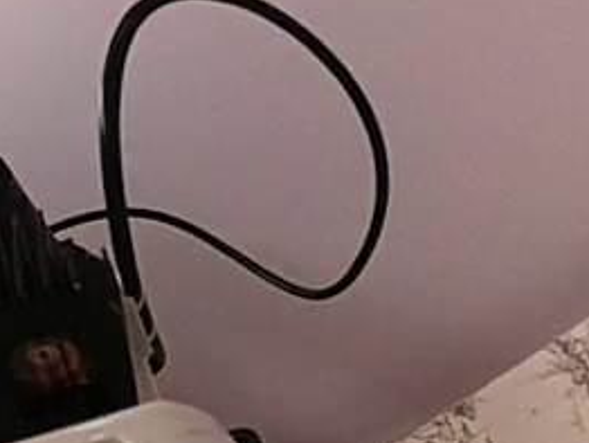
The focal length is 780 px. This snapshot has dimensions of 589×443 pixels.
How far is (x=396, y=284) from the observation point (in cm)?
79.5

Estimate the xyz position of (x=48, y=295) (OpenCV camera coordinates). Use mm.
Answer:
(-48, 14, 144)

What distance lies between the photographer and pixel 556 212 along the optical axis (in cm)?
80.5

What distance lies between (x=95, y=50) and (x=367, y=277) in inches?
13.91

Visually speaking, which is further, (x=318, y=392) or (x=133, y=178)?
(x=318, y=392)

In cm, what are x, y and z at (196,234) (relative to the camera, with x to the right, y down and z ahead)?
(-9.6, 1.3, 76.2)

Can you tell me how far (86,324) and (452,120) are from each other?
667mm

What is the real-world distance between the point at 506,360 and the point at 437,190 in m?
0.207

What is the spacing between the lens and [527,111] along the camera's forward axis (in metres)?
0.785

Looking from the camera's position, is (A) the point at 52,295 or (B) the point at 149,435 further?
(A) the point at 52,295

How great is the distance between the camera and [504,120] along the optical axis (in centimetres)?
78.3

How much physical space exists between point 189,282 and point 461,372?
309 millimetres

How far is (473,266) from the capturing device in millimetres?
802

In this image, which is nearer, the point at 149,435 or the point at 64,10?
the point at 149,435

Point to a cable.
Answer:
[115, 115]

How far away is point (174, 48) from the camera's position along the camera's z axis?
729 mm

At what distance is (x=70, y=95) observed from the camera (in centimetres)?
72.6

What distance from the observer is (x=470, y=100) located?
0.775m
